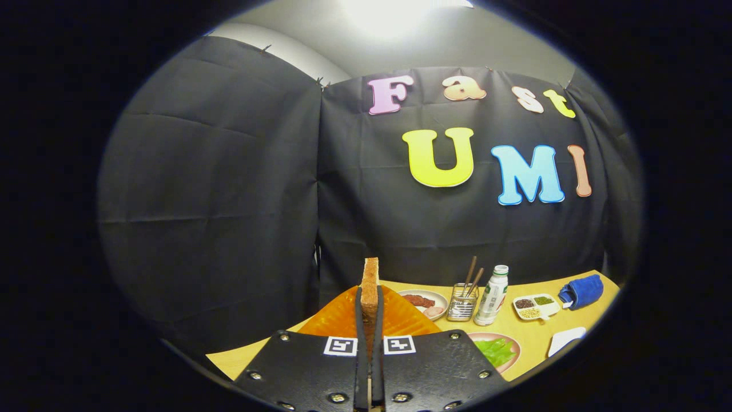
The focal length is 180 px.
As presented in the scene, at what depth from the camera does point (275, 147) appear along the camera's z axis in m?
0.664

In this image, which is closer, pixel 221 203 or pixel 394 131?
pixel 221 203

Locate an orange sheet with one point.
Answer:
(337, 320)

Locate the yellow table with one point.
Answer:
(531,337)

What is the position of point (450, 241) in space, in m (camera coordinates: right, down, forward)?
(0.322, 0.150, 0.688)

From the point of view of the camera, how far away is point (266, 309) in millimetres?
540

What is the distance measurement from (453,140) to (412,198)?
1.169ft

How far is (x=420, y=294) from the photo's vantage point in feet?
1.764

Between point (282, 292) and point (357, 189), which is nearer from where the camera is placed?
point (282, 292)

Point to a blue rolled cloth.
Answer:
(581, 290)

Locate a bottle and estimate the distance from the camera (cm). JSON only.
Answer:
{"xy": [493, 295], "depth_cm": 31.3}

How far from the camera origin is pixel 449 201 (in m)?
0.701

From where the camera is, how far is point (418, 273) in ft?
2.382

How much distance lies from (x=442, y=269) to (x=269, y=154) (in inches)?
35.46

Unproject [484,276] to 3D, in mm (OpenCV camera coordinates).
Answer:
(482, 332, 626)

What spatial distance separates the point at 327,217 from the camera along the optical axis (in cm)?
89.2

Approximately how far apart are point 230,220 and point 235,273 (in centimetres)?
21.6

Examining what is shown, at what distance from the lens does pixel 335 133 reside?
88.7 centimetres

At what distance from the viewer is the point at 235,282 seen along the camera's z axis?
0.459 metres

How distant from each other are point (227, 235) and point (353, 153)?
0.686 metres

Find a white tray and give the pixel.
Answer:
(566, 339)
